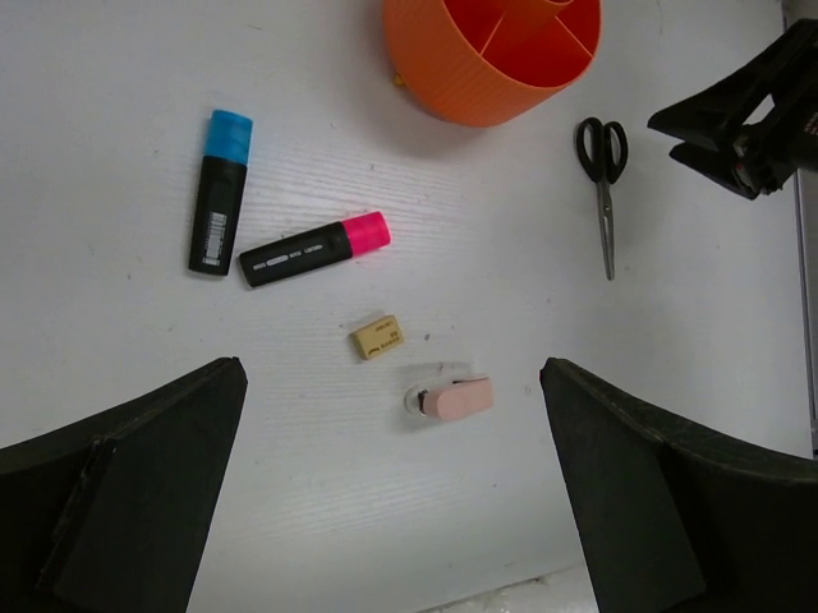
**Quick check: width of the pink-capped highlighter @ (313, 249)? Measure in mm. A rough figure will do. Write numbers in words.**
twenty-six millimetres

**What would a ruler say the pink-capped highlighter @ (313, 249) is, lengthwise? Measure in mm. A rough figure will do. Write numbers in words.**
one hundred four millimetres

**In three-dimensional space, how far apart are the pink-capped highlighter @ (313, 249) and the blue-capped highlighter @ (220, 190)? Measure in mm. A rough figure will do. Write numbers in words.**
sixty-eight millimetres

